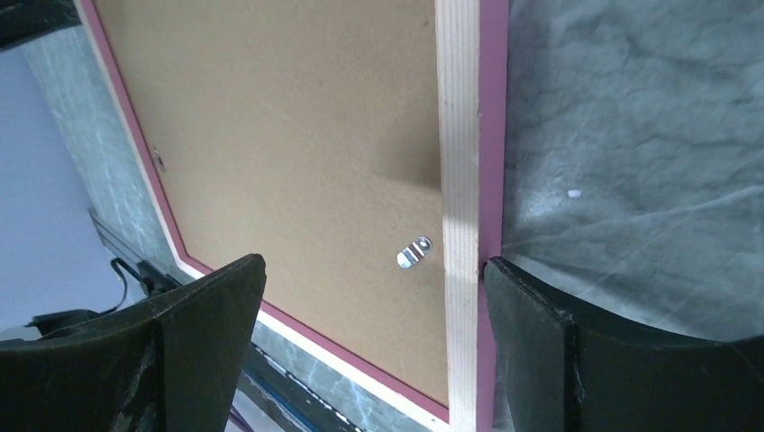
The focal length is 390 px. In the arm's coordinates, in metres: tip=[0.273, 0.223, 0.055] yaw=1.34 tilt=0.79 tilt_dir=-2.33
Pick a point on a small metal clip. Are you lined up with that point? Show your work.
Small metal clip: pixel (417, 249)
Spot straight below the gripper: (433, 224)
Offset right in the picture ≈ -0.008 m
Offset up in the picture ≈ -0.016 m
Picture right, in the arm's axes = (cos(yaw), sin(yaw)) = (cos(1.34), sin(1.34)) = (0.229, 0.973)
Picture up, in the arm's axes = (-sin(yaw), cos(yaw)) = (-0.973, 0.229)
Move = offset right · picture right + offset up · picture up = -0.008 · (0.229, 0.973) + (-0.016) · (-0.973, 0.229) = (0.014, -0.011) m
New position = tip + move = (0.273, 0.223) + (0.014, -0.011) = (0.287, 0.212) m
Distance to move = √(0.014² + (-0.011)²) = 0.018 m
Lined up (within 0.02 m)? 0.018 < 0.02, so yes
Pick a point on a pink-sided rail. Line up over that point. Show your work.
Pink-sided rail: pixel (495, 125)
Spot straight below the gripper: (433, 224)
Offset right in the picture ≈ 0.025 m
Offset up in the picture ≈ 0.050 m
Picture right, in the arm's axes = (cos(yaw), sin(yaw)) = (cos(1.34), sin(1.34)) = (0.229, 0.973)
Picture up, in the arm's axes = (-sin(yaw), cos(yaw)) = (-0.973, 0.229)
Move = offset right · picture right + offset up · picture up = 0.025 · (0.229, 0.973) + 0.050 · (-0.973, 0.229) = (-0.043, 0.036) m
New position = tip + move = (0.273, 0.223) + (-0.043, 0.036) = (0.230, 0.259) m
Distance to move = √((-0.043)² + 0.036²) = 0.056 m
Lined up before moving (within 0.02 m)? 0.056 ≥ 0.02, so no
